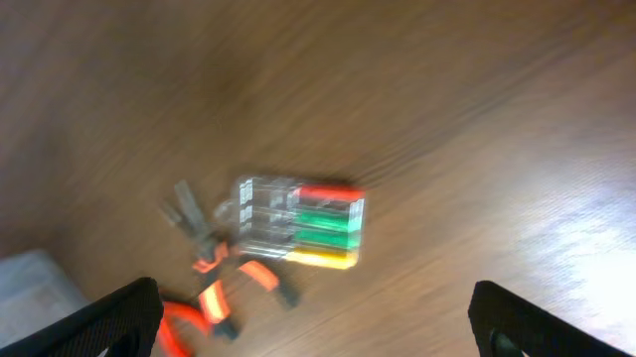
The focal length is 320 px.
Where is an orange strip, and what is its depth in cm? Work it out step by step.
Position in the image: (252, 268)
Edges: (246, 263), (276, 286)
Size in pixels = √((276 - 246)² + (286 - 263)²) = 38 px
Actual size ≈ 3.7 cm
Distance from the camera = focal length · actual size / size in pixels = 320 · 3.7 / 38 = 31.2 cm
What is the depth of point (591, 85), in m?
0.231
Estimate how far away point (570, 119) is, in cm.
23.7
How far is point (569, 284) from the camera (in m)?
0.258
